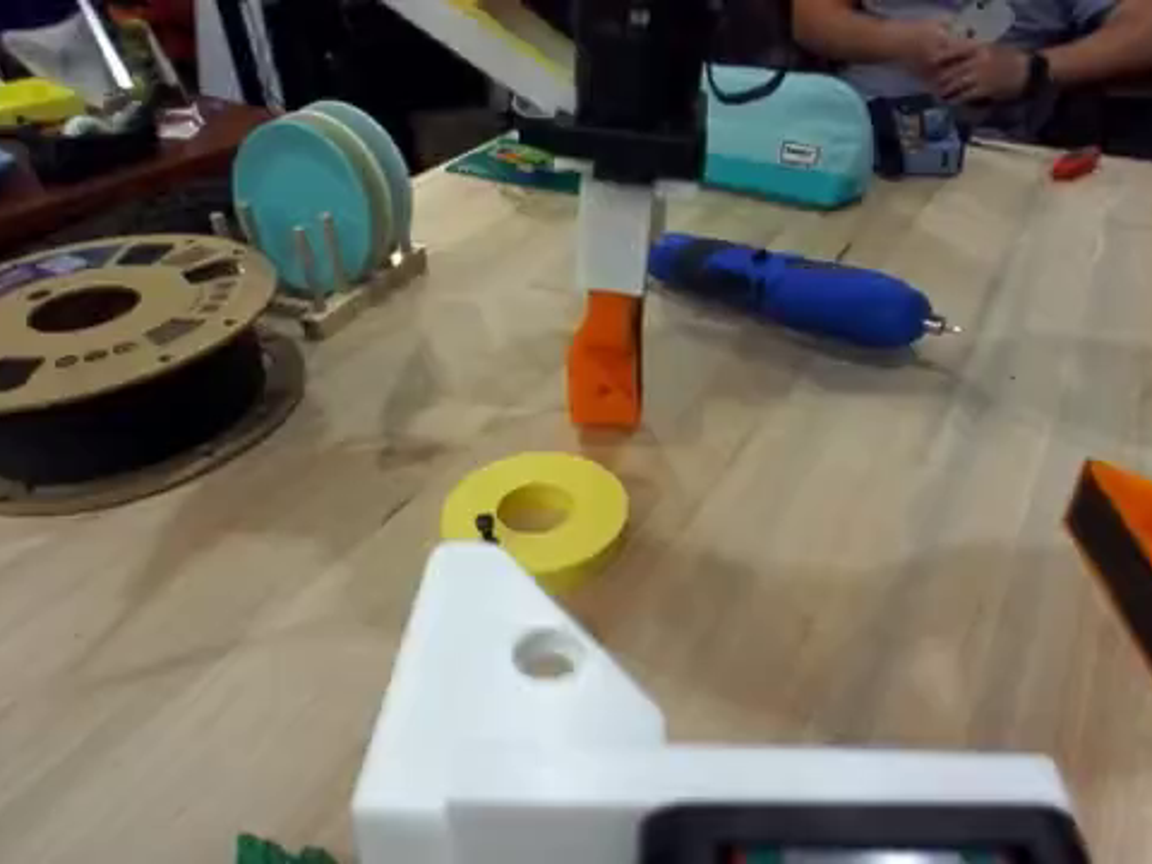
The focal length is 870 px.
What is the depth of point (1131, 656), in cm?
36.3
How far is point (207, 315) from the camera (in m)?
0.47
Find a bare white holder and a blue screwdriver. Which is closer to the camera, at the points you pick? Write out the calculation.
Bare white holder: at (531, 697), depth ~ 12.4 cm
Blue screwdriver: at (790, 286), depth ~ 56.7 cm
Depths: 12.4 < 56.7
Answer: bare white holder
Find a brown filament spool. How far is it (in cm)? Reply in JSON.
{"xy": [80, 337], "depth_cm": 45.6}
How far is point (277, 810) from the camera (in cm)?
31.1
